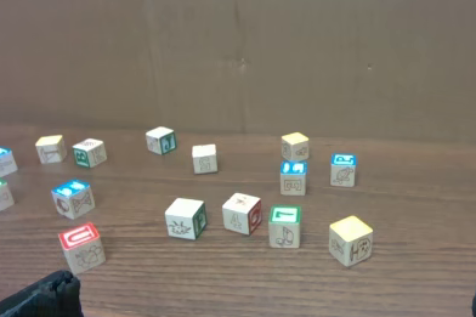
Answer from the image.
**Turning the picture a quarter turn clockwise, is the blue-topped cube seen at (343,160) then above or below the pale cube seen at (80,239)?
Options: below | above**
below

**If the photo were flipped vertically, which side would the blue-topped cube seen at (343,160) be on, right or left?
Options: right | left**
right

